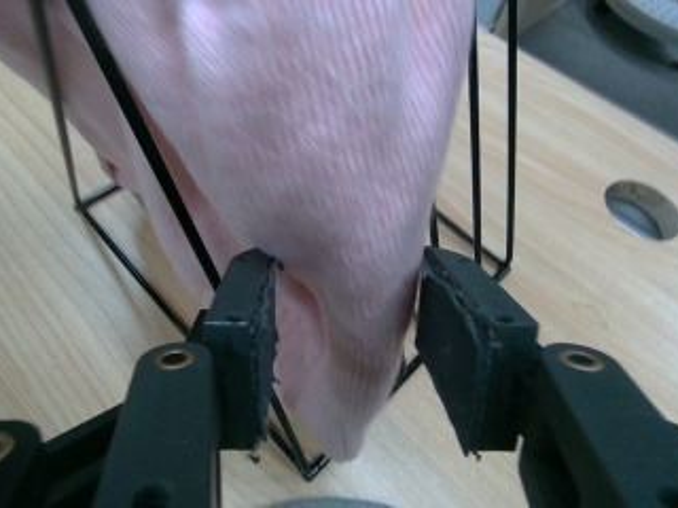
<question>From the camera, how far is the surface at (323, 216)? No need to be exact.</question>
<answer>87 millimeters</answer>
<question>Estimate the extra distance from the camera to the surface at (505, 147) compared with the surface at (676, 305). No need to be exact.</question>
<answer>52 millimeters</answer>
<question>What's the z-distance of the surface at (87, 299) from the camera? No need to be exact.</question>
<answer>223 millimeters</answer>
<question>Is the surface at (564, 409) further away from the camera than the surface at (386, 282)?</question>
<answer>Nope</answer>
<question>distance from camera to the surface at (7, 195)? No need to be exact.</question>
<answer>248 millimeters</answer>
<question>dist the surface at (564, 409) to the surface at (87, 299)? No need to be exact.</question>
<answer>225 millimeters</answer>
